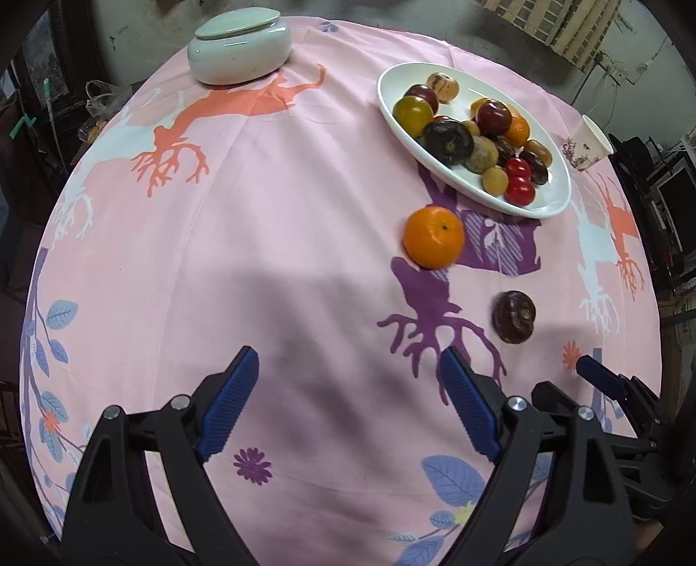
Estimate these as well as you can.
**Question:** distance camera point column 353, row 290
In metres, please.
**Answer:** Somewhere near 0.181 m.

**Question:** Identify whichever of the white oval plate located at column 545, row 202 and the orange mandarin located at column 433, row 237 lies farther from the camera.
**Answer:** My answer is the white oval plate.

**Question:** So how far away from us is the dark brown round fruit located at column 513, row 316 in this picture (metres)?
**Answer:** Approximately 0.168 m.

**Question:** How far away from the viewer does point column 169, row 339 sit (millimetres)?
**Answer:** I'd say 150 mm.

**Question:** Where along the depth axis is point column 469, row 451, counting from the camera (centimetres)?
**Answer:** The camera is 15.3 cm from point column 469, row 451.

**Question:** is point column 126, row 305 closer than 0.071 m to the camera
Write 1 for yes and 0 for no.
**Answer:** 0

